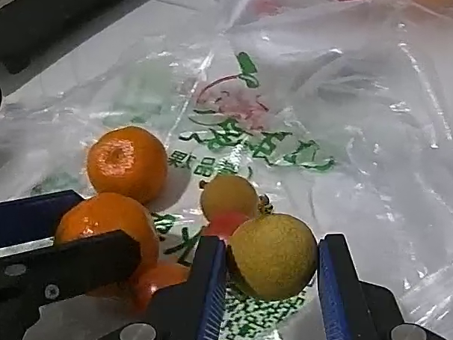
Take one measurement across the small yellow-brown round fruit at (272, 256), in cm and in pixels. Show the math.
Real size ~ 2.3 cm
Endpoints: (267, 215), (279, 299)
Size in pixels = sqrt((279 - 267)**2 + (299 - 215)**2) = 85 px
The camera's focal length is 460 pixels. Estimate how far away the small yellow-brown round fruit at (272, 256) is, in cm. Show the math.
Depth = focal length * real size / size in pixels = 460 * 2.3 / 85 = 12.4 cm
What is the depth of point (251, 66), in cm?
23.6
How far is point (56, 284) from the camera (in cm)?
12.5
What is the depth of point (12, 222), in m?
0.172
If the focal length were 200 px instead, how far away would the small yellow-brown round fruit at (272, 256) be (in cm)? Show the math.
Depth = focal length * real size / size in pixels = 200 * 2.3 / 85 = 5.4 cm
